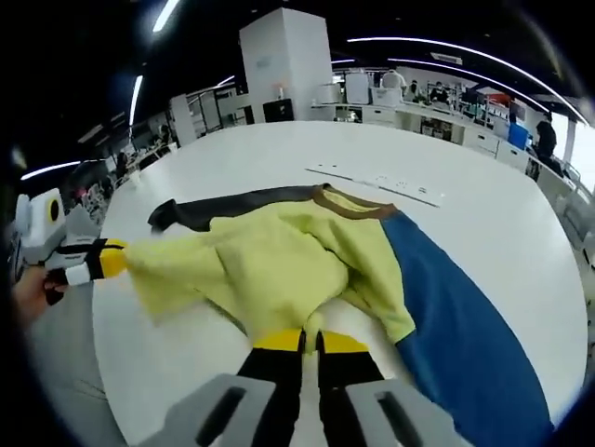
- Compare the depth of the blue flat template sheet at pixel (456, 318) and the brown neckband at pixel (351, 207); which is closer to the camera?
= blue flat template sheet
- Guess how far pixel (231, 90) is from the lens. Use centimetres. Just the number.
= 414.2
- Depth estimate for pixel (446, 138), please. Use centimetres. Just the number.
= 297.5
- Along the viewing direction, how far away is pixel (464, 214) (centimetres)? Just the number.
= 25.2
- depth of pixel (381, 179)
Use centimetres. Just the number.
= 35.7
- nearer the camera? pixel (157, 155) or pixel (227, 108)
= pixel (157, 155)
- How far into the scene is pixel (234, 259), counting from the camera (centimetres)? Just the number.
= 19.3
